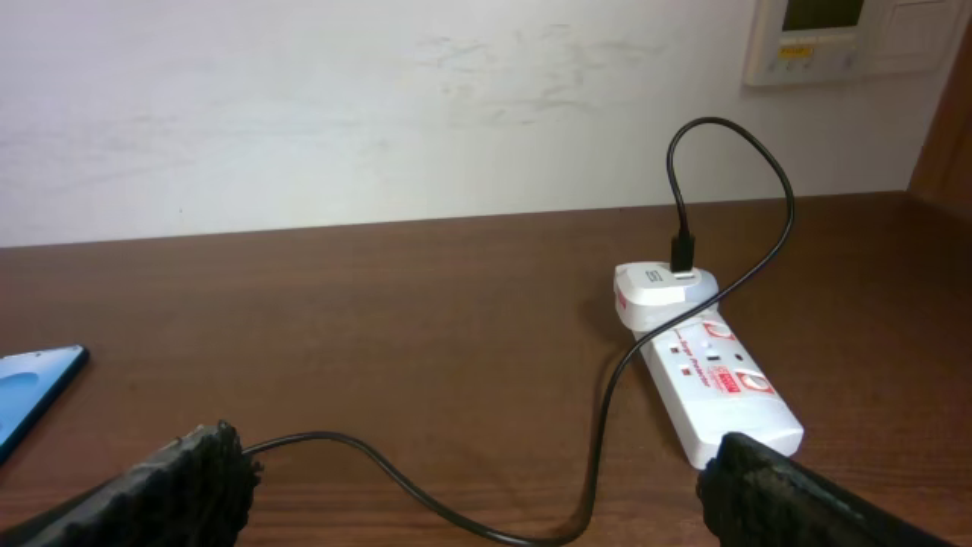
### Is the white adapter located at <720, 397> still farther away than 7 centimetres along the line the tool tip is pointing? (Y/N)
Y

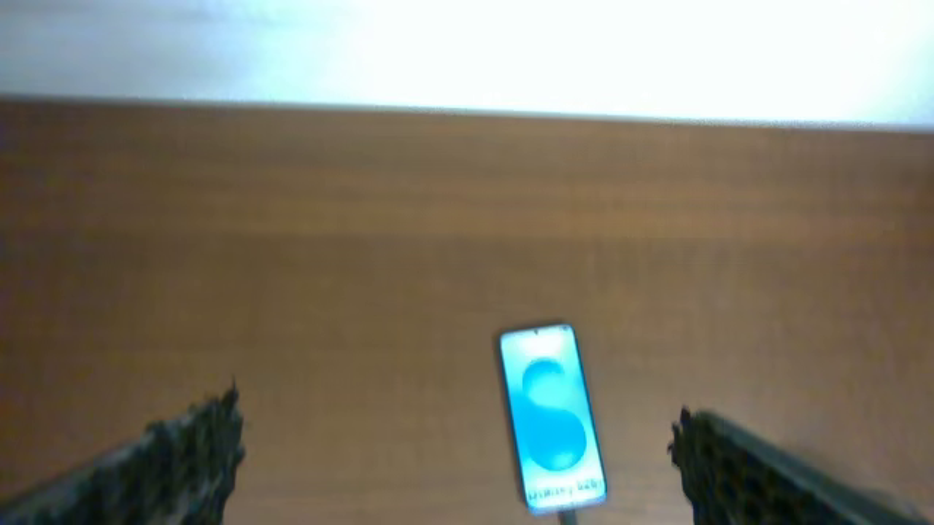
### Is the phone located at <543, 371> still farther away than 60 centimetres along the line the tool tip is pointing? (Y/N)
N

